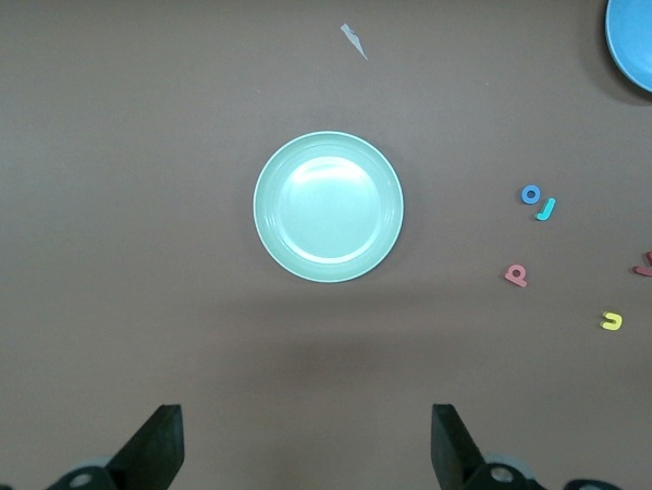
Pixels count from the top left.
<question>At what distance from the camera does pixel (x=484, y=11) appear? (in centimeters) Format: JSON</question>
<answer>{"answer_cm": 54.4}</answer>
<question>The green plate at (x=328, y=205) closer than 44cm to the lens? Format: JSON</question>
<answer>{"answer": false}</answer>
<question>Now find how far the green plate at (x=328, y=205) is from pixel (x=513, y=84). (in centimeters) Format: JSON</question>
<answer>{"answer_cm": 29.1}</answer>
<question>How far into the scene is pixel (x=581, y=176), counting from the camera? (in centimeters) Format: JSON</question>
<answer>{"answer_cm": 55.8}</answer>
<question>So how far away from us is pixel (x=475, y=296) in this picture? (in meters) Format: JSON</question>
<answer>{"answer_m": 0.582}</answer>
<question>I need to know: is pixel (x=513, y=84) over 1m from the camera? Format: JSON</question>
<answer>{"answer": false}</answer>
